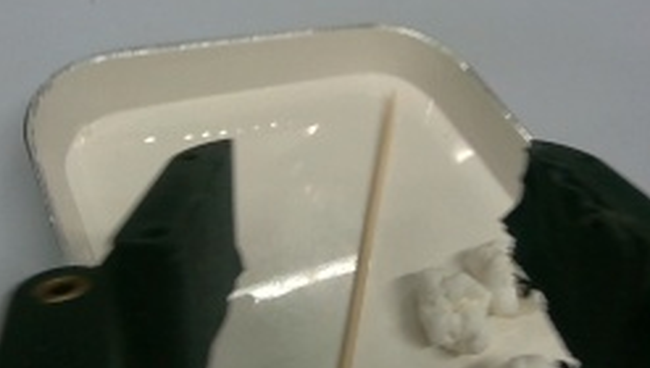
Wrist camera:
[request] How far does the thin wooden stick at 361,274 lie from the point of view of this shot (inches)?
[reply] 6.4 inches
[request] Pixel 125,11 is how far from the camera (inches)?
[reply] 8.1 inches
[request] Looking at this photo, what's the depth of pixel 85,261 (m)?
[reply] 0.132 metres
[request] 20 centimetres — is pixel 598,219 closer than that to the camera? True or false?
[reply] true
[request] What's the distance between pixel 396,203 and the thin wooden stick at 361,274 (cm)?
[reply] 3.1 centimetres
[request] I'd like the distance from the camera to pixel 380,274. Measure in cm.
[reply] 16.5 centimetres
